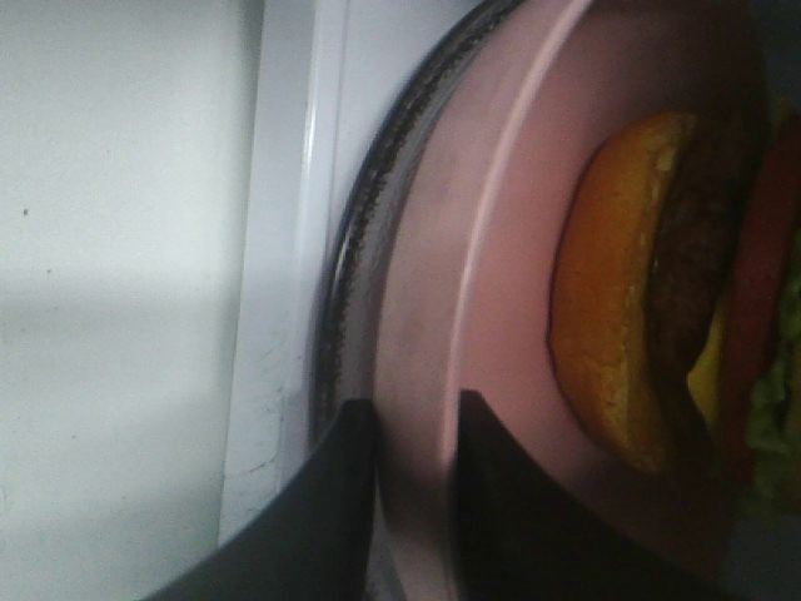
| Image-frame vertical shift to point the gripper at the pink plate at <568, 71> | up |
| jaw alignment to the burger at <673, 334> | right: 0.068 metres, up: 0.003 metres |
| remaining gripper advance to the pink plate at <568, 71> | 0.063 metres |
| approach-axis distance from the fingertips to the burger at <673, 334> | 0.038 metres |
| required lateral move for the pink plate at <568, 71> | right |
